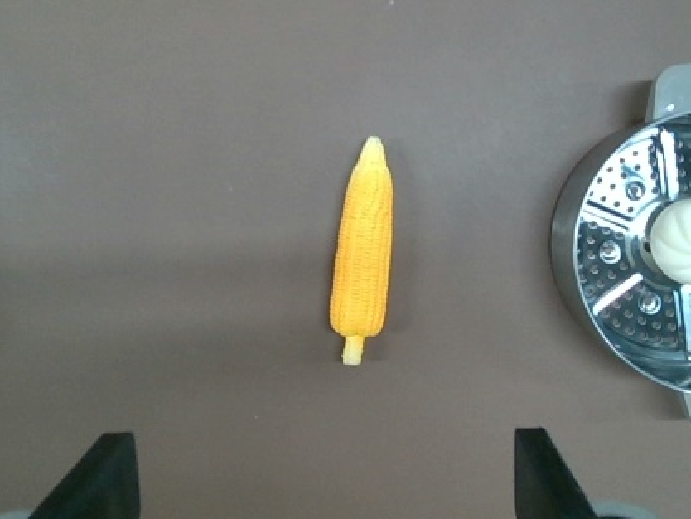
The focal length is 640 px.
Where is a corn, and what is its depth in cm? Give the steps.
Location: (367, 257)
Opposite edges: (352, 365), (376, 136)
Span in the image = √((376 - 352)² + (365 - 136)²) = 230 px
Real span ≈ 21.3 cm
Depth = focal length × real span / span in the image = 640 × 21.3 / 230 = 59.3 cm
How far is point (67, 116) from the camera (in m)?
0.614
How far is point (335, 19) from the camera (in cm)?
60.0
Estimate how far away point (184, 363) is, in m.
0.620
